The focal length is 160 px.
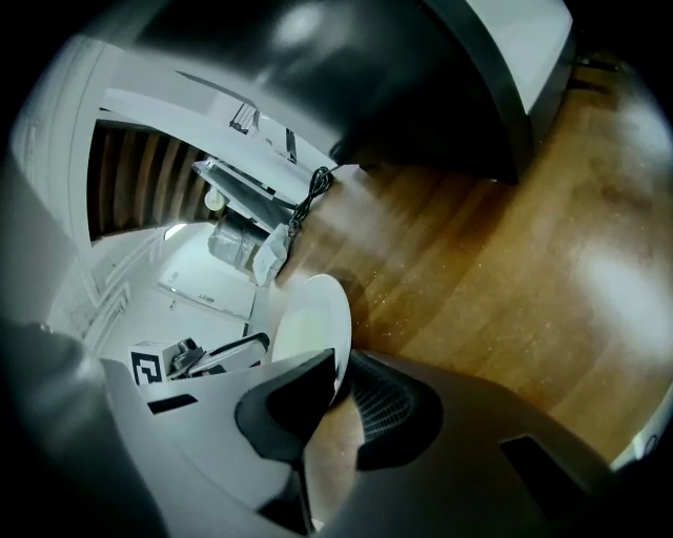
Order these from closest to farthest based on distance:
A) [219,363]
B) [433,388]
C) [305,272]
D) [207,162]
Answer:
[433,388]
[219,363]
[305,272]
[207,162]

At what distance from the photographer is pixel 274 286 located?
0.40 m

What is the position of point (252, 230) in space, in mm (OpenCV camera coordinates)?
(-1336, -661, 2233)

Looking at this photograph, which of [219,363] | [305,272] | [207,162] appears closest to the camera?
[219,363]

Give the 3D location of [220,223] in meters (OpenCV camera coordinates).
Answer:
(-1.849, -0.779, 2.067)

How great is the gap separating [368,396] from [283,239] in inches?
15.89

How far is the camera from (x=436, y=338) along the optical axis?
79 millimetres

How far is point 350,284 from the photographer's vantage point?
159mm

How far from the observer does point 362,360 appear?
3.39 inches

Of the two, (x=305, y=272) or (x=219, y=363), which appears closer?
(x=219, y=363)

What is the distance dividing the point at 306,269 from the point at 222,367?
19.0 centimetres

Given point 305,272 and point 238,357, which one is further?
point 305,272

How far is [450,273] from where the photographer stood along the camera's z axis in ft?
0.28

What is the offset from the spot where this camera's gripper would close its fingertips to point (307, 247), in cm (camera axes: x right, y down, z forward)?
(-5.6, -10.4, 20.2)

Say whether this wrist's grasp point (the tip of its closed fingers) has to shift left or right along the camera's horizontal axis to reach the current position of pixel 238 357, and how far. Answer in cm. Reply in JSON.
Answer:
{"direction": "left", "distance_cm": 11.5}

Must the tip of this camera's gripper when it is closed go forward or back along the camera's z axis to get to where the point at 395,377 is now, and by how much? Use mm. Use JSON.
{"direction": "back", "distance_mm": 42}

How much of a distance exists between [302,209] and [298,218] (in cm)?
2.7

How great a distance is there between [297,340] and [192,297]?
3.95 m

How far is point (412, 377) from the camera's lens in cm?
6.3

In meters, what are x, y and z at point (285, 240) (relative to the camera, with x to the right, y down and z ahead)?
(-0.144, -0.089, 0.407)

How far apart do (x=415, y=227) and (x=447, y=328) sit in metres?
0.08

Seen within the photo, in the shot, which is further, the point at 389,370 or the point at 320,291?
the point at 320,291

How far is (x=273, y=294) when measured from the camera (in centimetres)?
38.1

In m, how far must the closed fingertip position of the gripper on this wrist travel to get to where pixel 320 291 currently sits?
0.07

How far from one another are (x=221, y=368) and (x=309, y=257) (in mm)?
212

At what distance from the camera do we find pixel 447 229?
3.89 inches

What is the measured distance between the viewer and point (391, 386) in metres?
0.06
